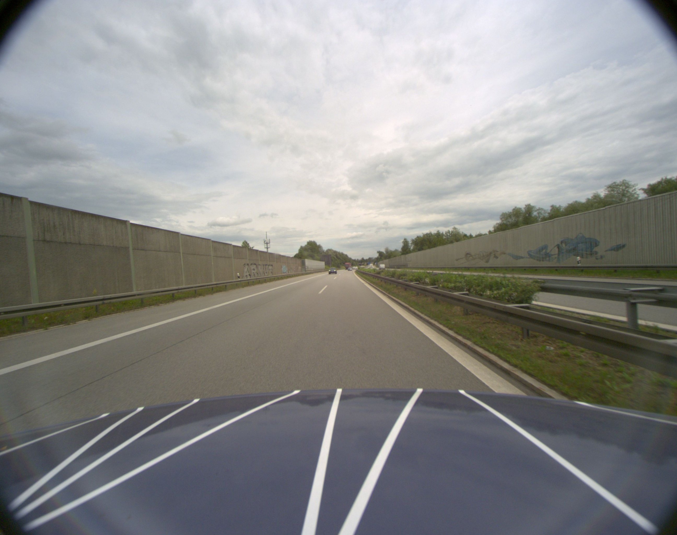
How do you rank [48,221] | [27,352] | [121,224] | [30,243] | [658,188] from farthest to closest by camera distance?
[658,188]
[121,224]
[48,221]
[30,243]
[27,352]

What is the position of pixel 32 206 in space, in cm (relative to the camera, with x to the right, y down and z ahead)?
(-1088, -224, 843)

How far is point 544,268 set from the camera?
19100mm

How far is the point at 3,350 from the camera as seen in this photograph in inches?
215

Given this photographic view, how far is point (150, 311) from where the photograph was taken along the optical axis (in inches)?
402

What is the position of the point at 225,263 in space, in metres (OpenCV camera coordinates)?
(-10.81, -0.67, 22.55)

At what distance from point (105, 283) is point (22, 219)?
144 inches

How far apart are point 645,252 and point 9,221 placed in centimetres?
2954

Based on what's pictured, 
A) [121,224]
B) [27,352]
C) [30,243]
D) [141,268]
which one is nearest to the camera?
[27,352]

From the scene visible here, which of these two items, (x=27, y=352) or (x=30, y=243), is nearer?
(x=27, y=352)

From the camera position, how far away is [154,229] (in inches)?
553

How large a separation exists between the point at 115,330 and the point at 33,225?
18.4ft

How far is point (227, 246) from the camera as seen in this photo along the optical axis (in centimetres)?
2324

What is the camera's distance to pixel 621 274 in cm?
1390

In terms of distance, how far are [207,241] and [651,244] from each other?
2956 centimetres

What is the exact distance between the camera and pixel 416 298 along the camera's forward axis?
10003 millimetres

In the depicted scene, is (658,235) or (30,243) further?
(658,235)

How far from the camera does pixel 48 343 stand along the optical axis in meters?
5.93

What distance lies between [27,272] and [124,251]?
12.9 ft

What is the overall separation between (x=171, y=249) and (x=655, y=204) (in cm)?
2887

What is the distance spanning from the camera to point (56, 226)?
9.11 metres

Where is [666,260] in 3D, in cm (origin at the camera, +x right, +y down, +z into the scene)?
(1797, -55, 1307)
